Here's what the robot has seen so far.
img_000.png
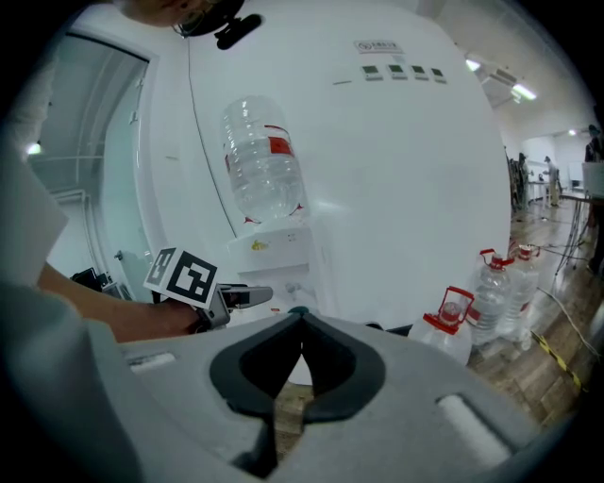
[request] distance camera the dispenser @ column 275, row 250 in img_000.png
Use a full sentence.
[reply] The camera is separated from the dispenser @ column 275, row 250 in img_000.png by 38.9cm.
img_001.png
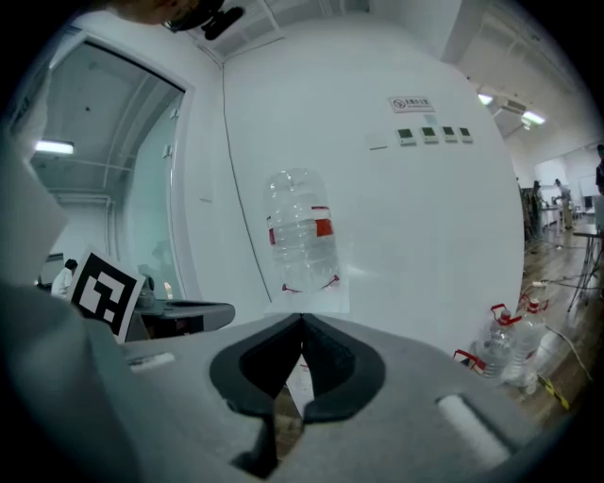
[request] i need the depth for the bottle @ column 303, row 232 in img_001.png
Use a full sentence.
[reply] Relative to the camera, the bottle @ column 303, row 232 in img_001.png sits at a depth of 45.9cm.
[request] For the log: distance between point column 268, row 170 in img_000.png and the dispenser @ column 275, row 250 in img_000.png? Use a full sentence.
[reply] Point column 268, row 170 in img_000.png and the dispenser @ column 275, row 250 in img_000.png are 24.4cm apart.
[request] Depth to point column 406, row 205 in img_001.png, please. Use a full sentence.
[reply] Seen from the camera, point column 406, row 205 in img_001.png lies at a depth of 55.8cm.
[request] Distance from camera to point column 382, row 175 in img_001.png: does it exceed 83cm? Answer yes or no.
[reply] No.
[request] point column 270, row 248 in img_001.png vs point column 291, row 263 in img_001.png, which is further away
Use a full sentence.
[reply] Measured from the camera, the farther of point column 270, row 248 in img_001.png and point column 291, row 263 in img_001.png is point column 270, row 248 in img_001.png.
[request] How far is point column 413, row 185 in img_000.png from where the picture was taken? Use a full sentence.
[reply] The range from the camera to point column 413, row 185 in img_000.png is 50.7cm.
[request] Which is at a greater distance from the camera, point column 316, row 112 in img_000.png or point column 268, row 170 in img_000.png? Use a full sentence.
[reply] Comparing point column 316, row 112 in img_000.png with point column 268, row 170 in img_000.png, the object at greater depth is point column 316, row 112 in img_000.png.
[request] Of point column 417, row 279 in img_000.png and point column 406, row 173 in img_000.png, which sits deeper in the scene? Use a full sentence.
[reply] Given point column 417, row 279 in img_000.png and point column 406, row 173 in img_000.png, the farther one from the lens is point column 417, row 279 in img_000.png.
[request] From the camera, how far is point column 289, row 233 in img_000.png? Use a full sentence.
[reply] The camera is separated from point column 289, row 233 in img_000.png by 36.9cm.
